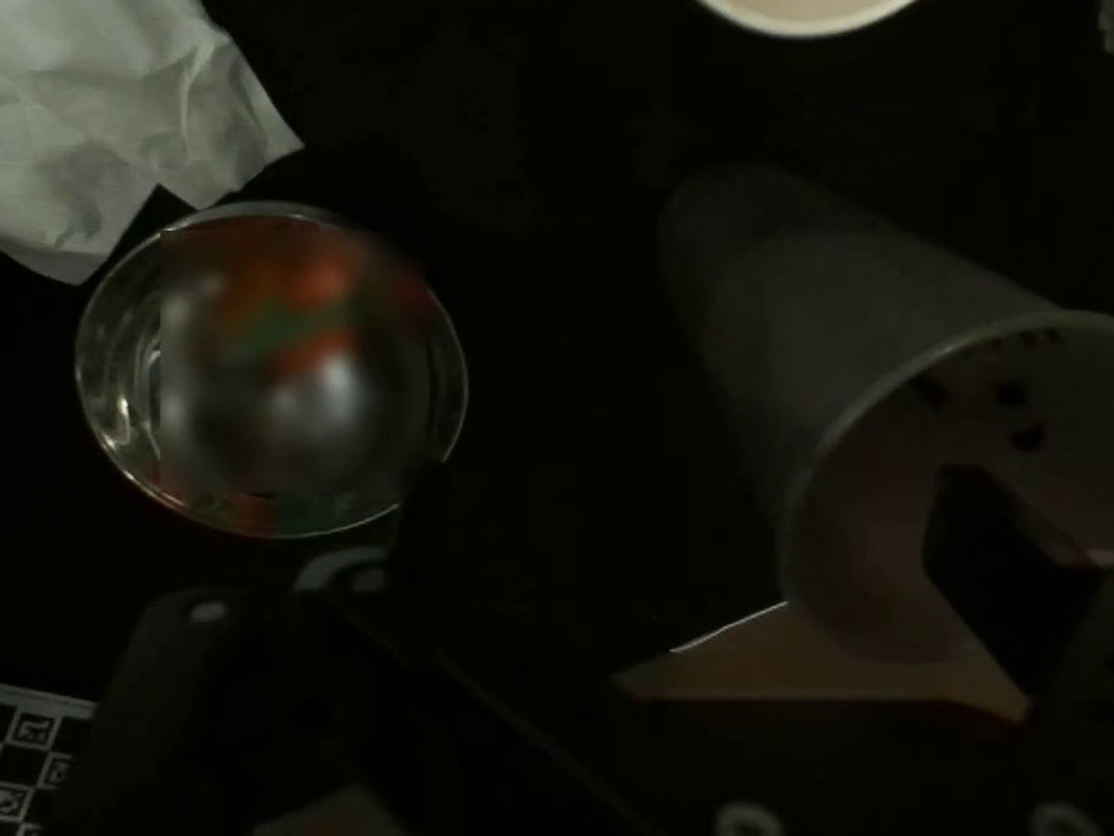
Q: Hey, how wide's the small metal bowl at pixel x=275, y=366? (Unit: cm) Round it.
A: About 12 cm
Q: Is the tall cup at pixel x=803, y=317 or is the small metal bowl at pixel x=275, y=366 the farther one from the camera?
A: The small metal bowl
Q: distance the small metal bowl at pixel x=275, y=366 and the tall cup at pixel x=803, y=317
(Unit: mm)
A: About 186 mm
